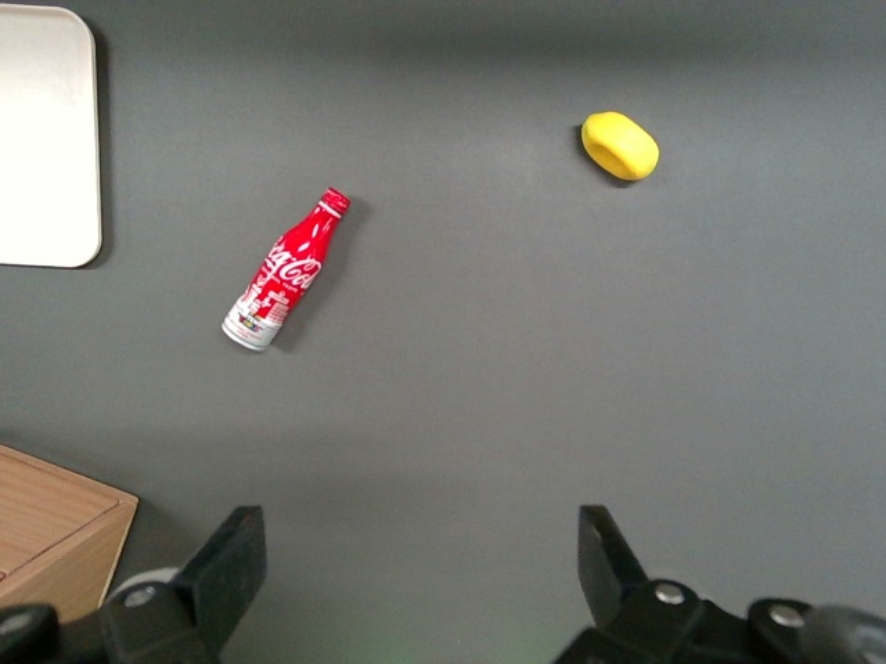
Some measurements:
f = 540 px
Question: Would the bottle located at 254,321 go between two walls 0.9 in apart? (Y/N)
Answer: N

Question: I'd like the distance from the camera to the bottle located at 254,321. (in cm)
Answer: That's 55.9 cm.

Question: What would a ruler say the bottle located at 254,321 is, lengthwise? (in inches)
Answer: 7.5 in, roughly.

